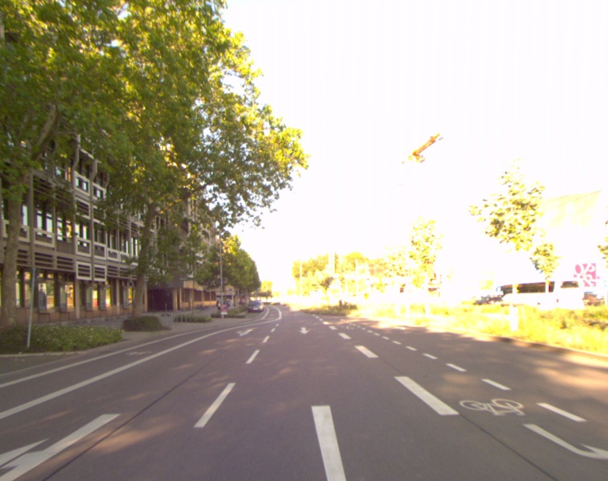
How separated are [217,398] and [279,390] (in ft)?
3.82

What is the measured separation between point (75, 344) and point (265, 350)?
266 inches

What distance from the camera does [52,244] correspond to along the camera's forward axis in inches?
1036

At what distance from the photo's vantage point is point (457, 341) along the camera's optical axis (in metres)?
15.6

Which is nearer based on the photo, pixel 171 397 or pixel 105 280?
pixel 171 397

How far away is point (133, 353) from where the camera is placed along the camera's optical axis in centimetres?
1591

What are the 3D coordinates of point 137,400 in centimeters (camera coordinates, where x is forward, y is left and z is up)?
(802, 296, -282)

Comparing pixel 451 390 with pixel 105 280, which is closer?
pixel 451 390

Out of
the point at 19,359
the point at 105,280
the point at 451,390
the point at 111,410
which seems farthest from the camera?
the point at 105,280

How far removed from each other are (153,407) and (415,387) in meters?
4.51

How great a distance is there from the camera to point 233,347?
16655 millimetres

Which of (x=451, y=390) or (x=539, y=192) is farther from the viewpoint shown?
(x=539, y=192)

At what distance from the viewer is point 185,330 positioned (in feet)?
90.1

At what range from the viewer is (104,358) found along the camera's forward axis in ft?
48.0

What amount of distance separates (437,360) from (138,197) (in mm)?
20567

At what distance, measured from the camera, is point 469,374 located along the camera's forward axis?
366 inches

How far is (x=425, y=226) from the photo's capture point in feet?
86.5

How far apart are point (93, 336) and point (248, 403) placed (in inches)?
472

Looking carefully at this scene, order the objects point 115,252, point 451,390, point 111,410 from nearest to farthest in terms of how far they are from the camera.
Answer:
point 111,410 < point 451,390 < point 115,252

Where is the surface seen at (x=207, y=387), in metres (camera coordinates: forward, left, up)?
(9.00, 1.91, -2.90)

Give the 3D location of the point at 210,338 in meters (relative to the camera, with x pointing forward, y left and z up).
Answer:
(20.90, 4.27, -4.48)

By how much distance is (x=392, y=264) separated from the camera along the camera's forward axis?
33989 millimetres

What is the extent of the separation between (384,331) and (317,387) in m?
12.8
